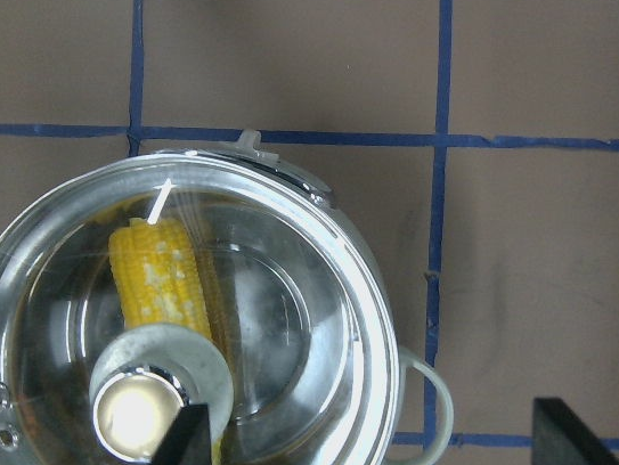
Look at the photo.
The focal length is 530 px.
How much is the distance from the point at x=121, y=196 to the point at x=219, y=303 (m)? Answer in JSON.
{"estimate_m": 0.12}

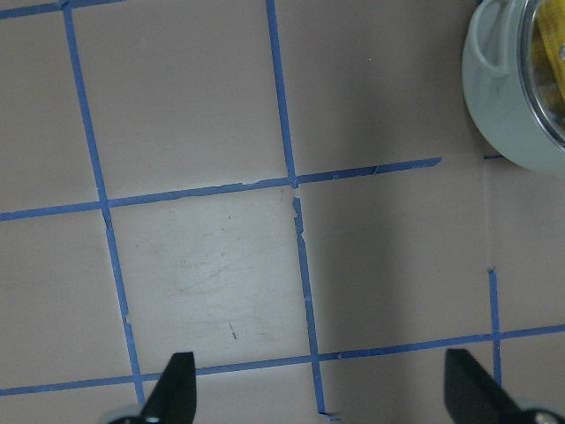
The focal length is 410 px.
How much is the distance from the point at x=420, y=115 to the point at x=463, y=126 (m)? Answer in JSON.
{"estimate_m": 0.05}

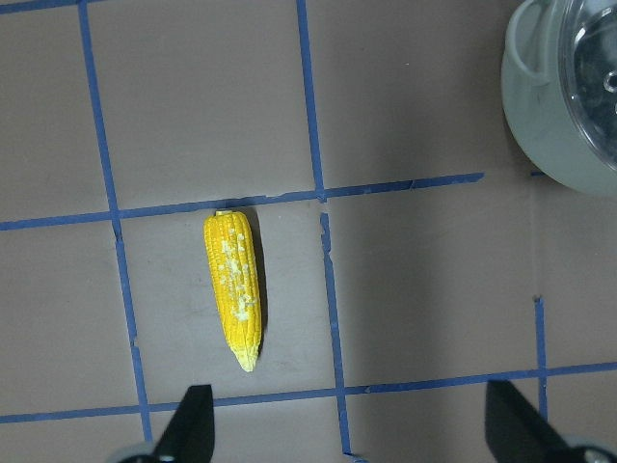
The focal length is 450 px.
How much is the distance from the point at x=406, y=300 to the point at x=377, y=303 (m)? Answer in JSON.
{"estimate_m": 0.03}

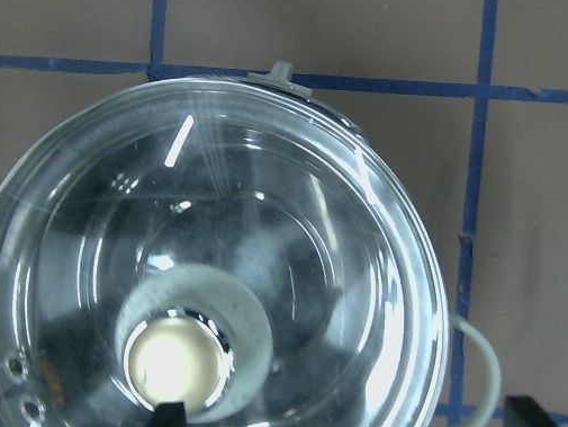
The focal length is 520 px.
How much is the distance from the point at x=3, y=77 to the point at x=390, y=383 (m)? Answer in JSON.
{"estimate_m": 0.35}

